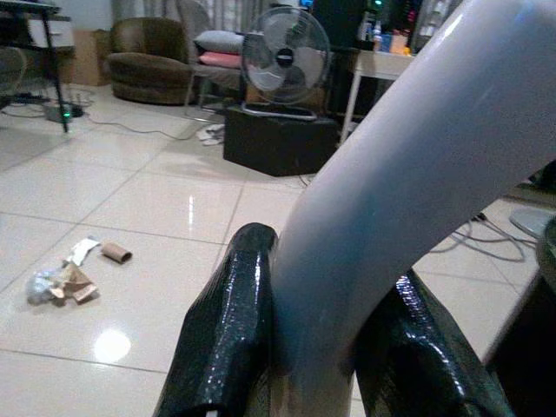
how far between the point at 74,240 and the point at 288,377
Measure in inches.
approx. 49.0 inches
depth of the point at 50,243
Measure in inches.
approx. 43.1 inches
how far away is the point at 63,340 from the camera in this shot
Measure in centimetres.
approx. 80.2 centimetres
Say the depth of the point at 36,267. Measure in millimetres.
approx. 997 millimetres
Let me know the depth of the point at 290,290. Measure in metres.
approx. 0.067 metres
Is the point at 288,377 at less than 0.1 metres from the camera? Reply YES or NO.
YES
